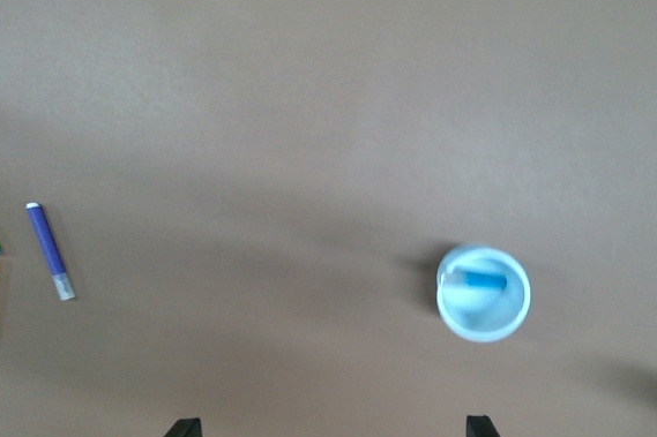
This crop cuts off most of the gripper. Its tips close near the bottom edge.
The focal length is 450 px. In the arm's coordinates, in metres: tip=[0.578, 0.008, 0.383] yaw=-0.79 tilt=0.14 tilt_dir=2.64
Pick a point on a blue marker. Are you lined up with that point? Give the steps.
Blue marker: pixel (487, 280)
Where the gripper would land: (394, 261)
Offset right in the image ≈ 0.108 m
Offset up in the image ≈ -0.019 m
Image right, in the arm's axes = (cos(yaw), sin(yaw)) = (cos(-0.79), sin(-0.79)) = (0.704, -0.710)
Image up, in the arm's axes = (-sin(yaw), cos(yaw)) = (0.710, 0.704)
Move = offset right · image right + offset up · image up = 0.108 · (0.704, -0.710) + (-0.019) · (0.710, 0.704) = (0.063, -0.090) m
Goal = tip + move = (0.578, 0.008) + (0.063, -0.090) = (0.641, -0.082) m
Distance to move = √(0.063² + (-0.090)²) = 0.110 m
Lined up (within 0.02 m)? 0.110 ≥ 0.02, so no
